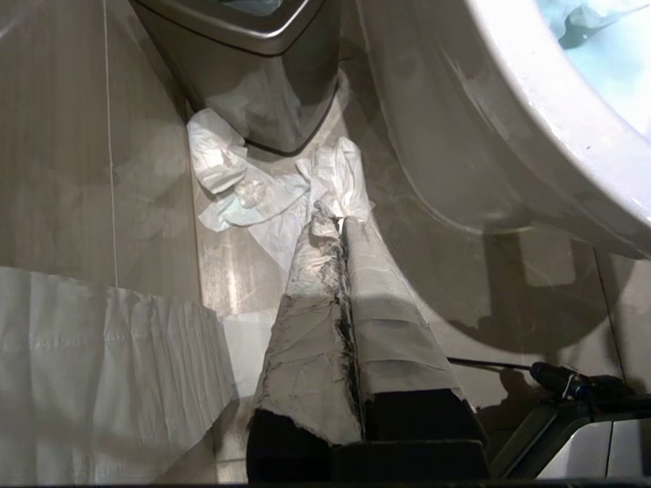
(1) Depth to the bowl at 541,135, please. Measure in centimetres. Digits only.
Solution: 29.1
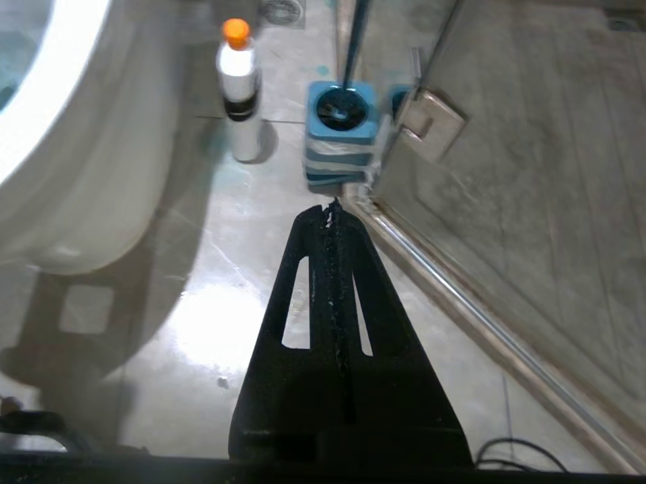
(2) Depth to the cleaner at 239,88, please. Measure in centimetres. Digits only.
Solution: 59.1
